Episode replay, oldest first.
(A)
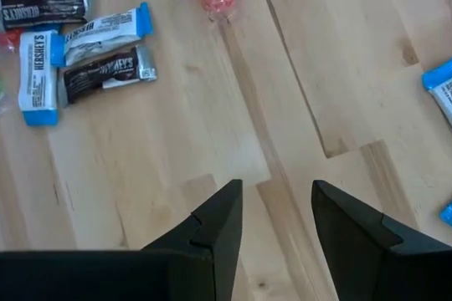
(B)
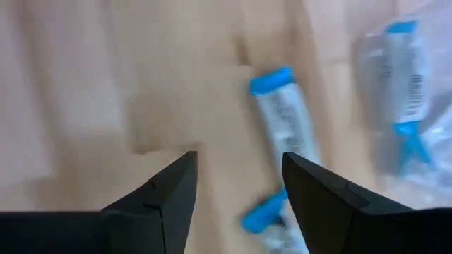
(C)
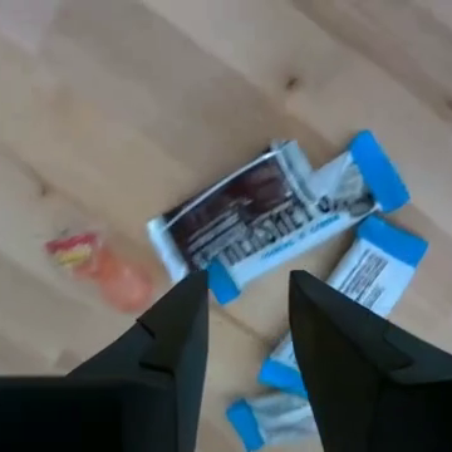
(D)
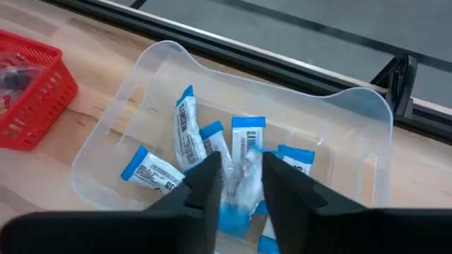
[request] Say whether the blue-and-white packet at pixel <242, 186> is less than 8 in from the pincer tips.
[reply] yes
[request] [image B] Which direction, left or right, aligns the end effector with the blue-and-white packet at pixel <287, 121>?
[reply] right
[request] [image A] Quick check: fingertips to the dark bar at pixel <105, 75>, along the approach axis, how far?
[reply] approx. 5.1 in
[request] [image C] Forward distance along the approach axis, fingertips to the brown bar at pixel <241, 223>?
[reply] approx. 2.5 in
